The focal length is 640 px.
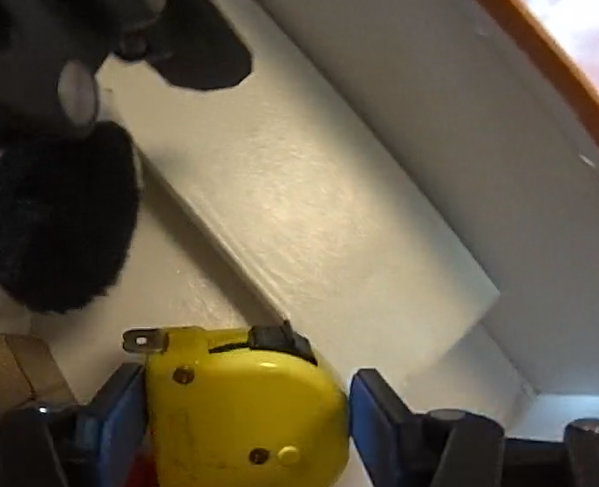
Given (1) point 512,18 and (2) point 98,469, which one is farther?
(1) point 512,18

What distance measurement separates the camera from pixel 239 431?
0.138 m

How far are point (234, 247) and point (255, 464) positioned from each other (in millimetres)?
68

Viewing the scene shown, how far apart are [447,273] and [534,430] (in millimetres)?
69

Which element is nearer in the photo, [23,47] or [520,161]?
[23,47]

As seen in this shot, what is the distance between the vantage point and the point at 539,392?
0.742ft

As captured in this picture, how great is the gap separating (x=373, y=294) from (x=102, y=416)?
0.352 ft

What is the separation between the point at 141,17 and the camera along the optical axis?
0.265 ft

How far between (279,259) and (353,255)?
0.023 m

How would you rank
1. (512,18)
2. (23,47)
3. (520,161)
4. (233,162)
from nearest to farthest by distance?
(23,47) < (512,18) < (520,161) < (233,162)

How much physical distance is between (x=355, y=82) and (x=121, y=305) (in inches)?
3.95

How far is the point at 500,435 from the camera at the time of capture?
0.311 ft

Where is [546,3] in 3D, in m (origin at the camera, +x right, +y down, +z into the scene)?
(0.107, -0.101, 0.253)

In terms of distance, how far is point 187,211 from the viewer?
0.646 feet

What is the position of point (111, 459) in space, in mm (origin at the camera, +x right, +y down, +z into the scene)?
(-31, 36, 101)

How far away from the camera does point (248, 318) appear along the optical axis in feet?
0.689

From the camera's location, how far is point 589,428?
9.2cm

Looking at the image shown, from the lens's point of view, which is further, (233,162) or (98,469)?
(233,162)

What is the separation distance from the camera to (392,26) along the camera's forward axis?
0.155m

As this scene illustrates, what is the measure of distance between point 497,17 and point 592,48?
15.1 centimetres

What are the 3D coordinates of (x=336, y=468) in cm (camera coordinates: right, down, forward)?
(0.9, 5.2, 14.6)

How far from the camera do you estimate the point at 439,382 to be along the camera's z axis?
22.4cm

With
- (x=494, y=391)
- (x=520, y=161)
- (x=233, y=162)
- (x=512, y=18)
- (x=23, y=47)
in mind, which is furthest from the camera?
(x=494, y=391)
